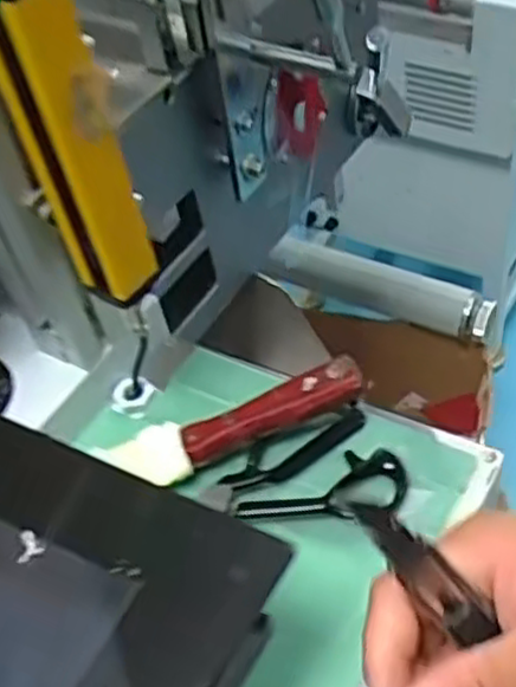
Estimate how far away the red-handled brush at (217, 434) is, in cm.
50.4
